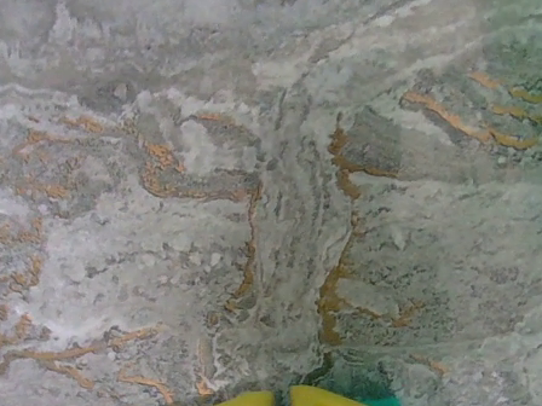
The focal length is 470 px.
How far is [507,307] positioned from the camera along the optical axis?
0.311 feet

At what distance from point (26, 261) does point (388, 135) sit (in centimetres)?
8.3

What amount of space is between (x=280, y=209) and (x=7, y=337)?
71mm

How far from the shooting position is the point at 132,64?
9.6cm

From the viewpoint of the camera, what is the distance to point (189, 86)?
95mm

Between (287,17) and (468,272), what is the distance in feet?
0.202

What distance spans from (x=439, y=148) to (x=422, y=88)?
0.012 meters

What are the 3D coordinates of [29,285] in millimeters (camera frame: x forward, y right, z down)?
(106, -54, 19)

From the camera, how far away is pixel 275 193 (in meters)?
0.097

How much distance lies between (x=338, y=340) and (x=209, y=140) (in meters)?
0.050

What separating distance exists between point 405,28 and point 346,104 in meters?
0.017

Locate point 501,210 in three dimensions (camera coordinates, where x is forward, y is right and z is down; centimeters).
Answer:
(9.2, 4.5, 0.2)

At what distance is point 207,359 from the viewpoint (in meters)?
0.104

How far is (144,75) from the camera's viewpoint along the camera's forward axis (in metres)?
0.096

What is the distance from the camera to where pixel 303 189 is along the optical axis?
0.096 meters

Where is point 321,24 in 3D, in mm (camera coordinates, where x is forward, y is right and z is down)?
(91, 9, -33)

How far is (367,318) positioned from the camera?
98mm

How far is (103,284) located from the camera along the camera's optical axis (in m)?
0.104
